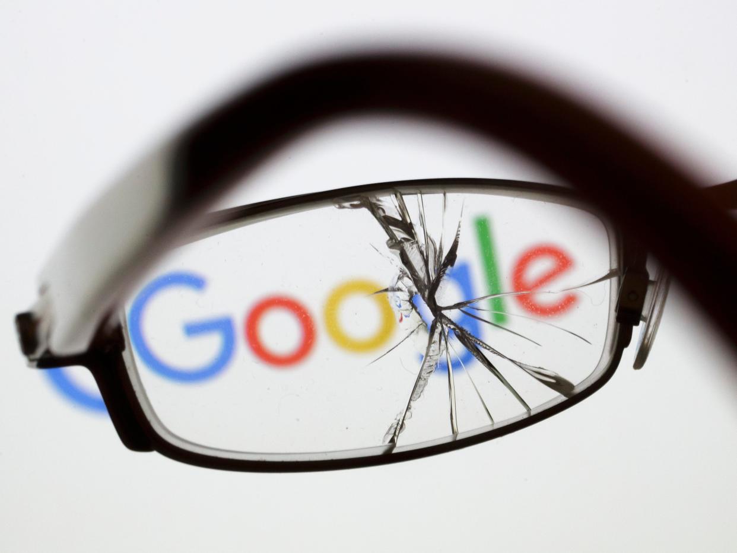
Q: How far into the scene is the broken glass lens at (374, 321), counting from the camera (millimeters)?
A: 63 mm, roughly.
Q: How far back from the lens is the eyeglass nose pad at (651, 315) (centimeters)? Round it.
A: Looks like 7 cm.
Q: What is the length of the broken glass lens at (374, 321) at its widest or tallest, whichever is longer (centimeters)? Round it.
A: It measures roughly 5 cm.
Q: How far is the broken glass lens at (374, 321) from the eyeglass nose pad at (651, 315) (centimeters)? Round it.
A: Roughly 3 cm.
